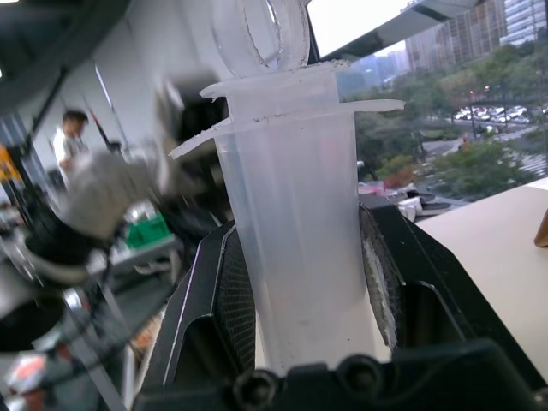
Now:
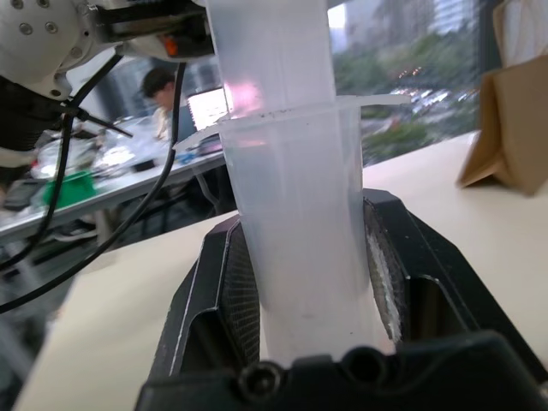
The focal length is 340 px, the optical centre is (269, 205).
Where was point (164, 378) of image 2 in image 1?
on the gripper
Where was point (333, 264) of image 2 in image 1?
moved
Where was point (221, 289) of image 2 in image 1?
on the gripper
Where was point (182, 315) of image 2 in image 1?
on the gripper
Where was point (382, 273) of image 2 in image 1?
on the gripper
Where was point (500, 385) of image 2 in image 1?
on the gripper
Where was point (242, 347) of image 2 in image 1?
on the gripper
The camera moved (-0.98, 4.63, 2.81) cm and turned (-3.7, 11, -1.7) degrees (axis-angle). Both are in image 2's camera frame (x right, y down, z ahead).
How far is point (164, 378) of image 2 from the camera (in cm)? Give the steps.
In image 1: it moves with the camera, so can't triangulate
Depth ≈ 6.0 cm
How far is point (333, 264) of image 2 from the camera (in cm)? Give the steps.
In image 1: it moved, so can't triangulate
Depth ≈ 8.4 cm
